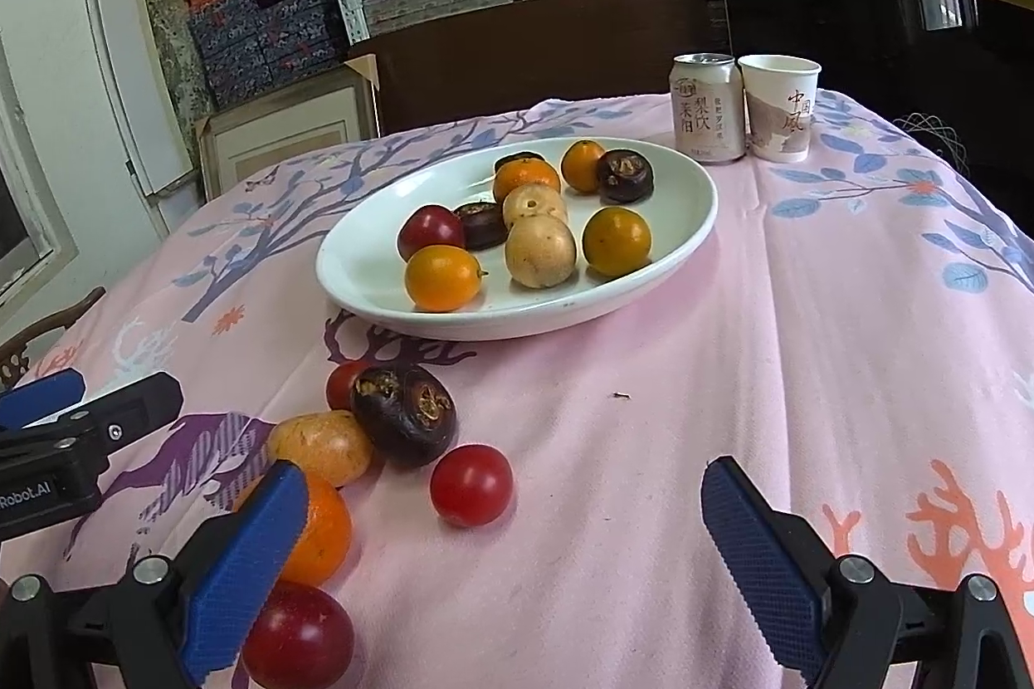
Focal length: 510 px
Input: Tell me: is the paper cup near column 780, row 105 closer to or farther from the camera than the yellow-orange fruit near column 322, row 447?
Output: farther
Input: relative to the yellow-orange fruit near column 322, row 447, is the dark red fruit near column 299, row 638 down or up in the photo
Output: down
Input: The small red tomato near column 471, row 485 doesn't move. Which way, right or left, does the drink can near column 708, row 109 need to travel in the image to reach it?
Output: left
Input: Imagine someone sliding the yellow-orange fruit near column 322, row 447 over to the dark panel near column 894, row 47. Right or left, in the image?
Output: right
